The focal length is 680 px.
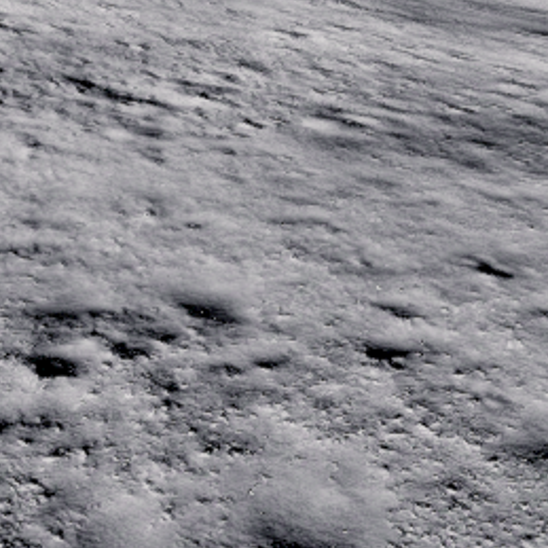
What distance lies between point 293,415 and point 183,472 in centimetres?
124

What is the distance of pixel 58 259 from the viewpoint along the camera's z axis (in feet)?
32.6

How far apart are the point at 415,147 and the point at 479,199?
3365 mm

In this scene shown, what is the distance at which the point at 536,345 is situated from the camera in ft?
25.1

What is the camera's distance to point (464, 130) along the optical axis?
1644 centimetres

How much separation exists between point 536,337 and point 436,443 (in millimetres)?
2505

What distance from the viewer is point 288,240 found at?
10.5m

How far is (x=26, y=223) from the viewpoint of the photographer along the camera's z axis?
11110 mm

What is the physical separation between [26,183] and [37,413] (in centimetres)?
696

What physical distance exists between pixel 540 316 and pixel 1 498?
20.7 ft

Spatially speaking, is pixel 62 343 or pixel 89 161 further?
pixel 89 161

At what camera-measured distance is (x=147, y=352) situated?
7.70 m

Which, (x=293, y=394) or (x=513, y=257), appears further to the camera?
(x=513, y=257)

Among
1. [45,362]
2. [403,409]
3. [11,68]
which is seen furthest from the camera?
[11,68]

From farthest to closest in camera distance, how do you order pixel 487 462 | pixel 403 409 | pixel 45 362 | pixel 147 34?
pixel 147 34 → pixel 45 362 → pixel 403 409 → pixel 487 462

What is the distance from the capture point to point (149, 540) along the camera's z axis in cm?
521

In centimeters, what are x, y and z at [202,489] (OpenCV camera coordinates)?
(-59, 185, 569)

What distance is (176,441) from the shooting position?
20.6ft

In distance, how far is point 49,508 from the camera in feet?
18.3

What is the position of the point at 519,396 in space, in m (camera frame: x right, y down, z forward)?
(2.59, 1.30, 6.74)

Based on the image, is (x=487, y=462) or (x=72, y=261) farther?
(x=72, y=261)

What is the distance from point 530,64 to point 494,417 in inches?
859

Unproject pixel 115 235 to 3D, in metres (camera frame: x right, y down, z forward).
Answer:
(-2.28, -0.49, 10.68)
